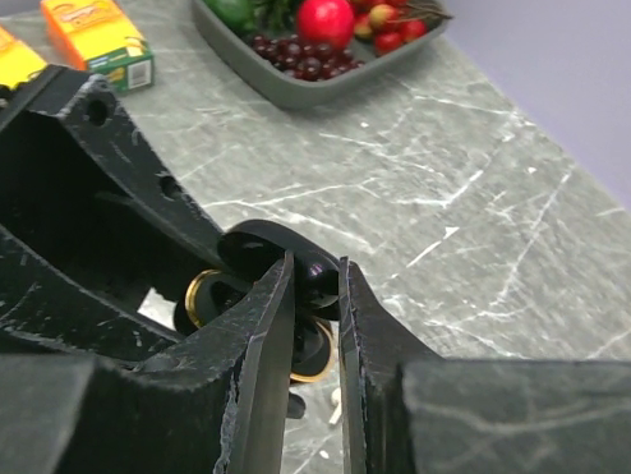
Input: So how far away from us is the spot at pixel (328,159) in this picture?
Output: 601 mm
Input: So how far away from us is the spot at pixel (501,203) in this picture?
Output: 645 mm
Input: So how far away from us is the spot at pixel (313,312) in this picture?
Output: 167 mm
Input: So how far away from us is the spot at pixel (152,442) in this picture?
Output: 46 mm
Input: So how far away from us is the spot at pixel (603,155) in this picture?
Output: 708 mm
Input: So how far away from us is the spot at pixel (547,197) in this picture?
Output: 676 mm
